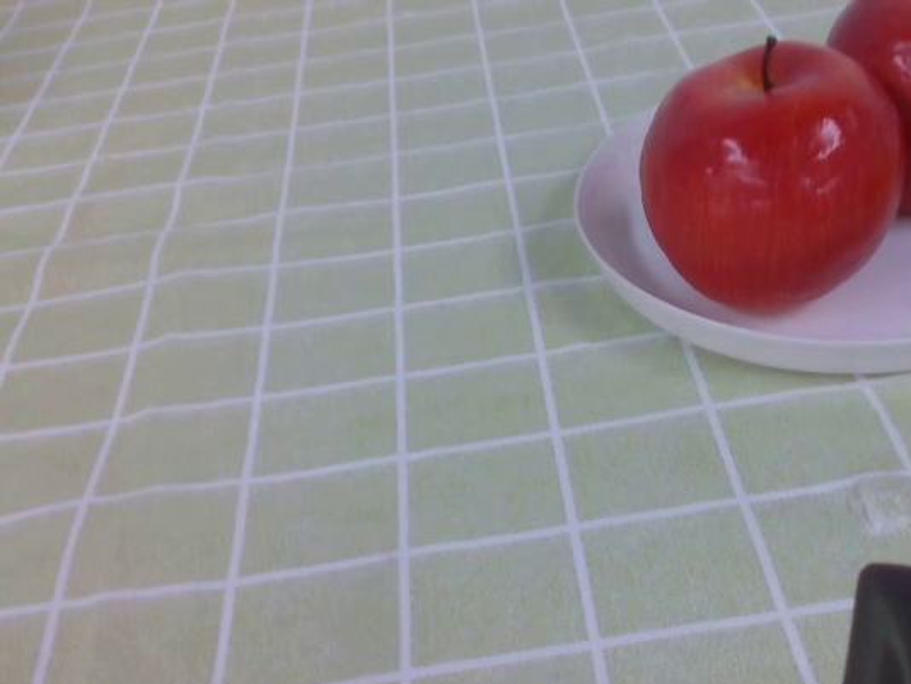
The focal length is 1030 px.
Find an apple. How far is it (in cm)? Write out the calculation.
Pixel: (771, 152)
Endpoints: (651, 227), (899, 123)
Size in the image = sqrt((899 - 651)**2 + (227 - 123)**2) = 269 px
Real size ~ 8.0 cm
Depth = focal length * real size / size in the image = 1030 * 8.0 / 269 = 30.6 cm
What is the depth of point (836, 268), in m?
0.318
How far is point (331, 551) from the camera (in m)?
0.296
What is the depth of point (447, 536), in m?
0.296
